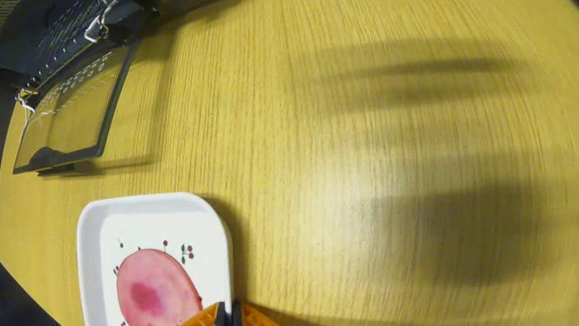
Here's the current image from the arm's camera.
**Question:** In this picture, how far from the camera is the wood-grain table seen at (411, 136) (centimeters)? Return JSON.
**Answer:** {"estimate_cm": 12.3}

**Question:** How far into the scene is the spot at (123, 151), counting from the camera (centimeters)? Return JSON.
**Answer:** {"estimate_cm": 19.2}

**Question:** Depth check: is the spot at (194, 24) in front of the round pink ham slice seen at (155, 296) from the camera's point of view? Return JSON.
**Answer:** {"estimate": false}

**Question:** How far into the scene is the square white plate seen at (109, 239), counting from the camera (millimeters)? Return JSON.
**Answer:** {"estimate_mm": 169}

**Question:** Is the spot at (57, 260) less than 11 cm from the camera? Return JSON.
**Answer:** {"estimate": false}

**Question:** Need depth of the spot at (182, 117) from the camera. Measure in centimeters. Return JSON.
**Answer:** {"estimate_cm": 17.4}

